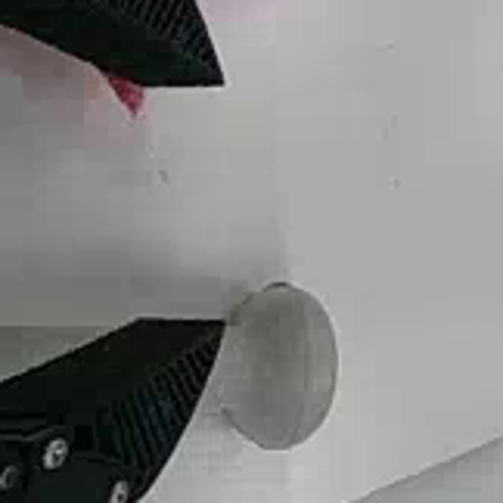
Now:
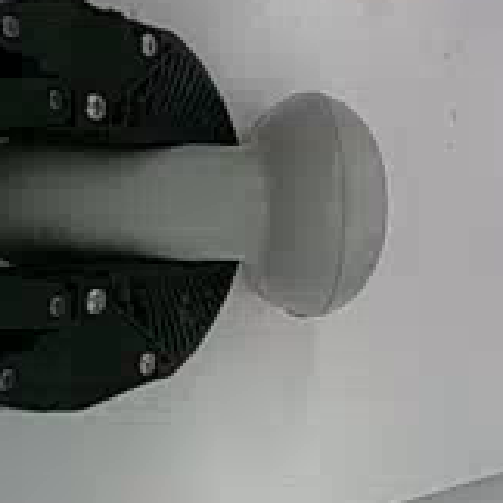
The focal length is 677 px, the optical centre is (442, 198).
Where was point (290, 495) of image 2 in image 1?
[308, 491]
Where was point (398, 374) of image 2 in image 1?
[378, 391]
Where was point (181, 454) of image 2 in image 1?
[230, 473]
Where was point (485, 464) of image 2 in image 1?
[452, 448]
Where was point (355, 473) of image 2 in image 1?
[353, 469]
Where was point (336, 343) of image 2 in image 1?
hidden
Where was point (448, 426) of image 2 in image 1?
[420, 424]
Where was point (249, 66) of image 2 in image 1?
[245, 186]
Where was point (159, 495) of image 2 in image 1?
out of view
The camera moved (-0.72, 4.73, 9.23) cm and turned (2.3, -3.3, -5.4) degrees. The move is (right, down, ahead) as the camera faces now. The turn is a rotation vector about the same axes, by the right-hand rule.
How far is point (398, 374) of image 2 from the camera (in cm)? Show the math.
Same point in image 1: (378, 391)
Lens distortion: small
Without the rotation = (378, 391) rotated by (-2.3, 3.3, 5.4) degrees = (397, 415)
Disparity in y = 415 - 374 = 41 px
Pixels from centre = 415 - 198 = 217 px
Depth = (focal length * move down - pixels from centre * move ahead) / disparity = (677 * 4.73 - 217 * 9.23) / 41 = (3202.21 - 2002.91) / 41 = 1199.3 / 41 = 29.3 cm
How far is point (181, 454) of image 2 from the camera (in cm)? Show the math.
Same point in image 1: (230, 473)
Lens distortion: small
Without the rotation = (230, 473) rotated by (-2.3, 3.3, 5.4) degrees = (243, 481)
Disparity in x = 243 - 181 = 62 px
Pixels from centre = 243 - 442 = -199 px
Depth = (focal length * move right - pixels from centre * move ahead) / disparity = (677 * (-0.72) - (-199) * 9.23) / 62 = (-487.44 - (-1836.77)) / 62 = 1349.33 / 62 = 21.8 cm
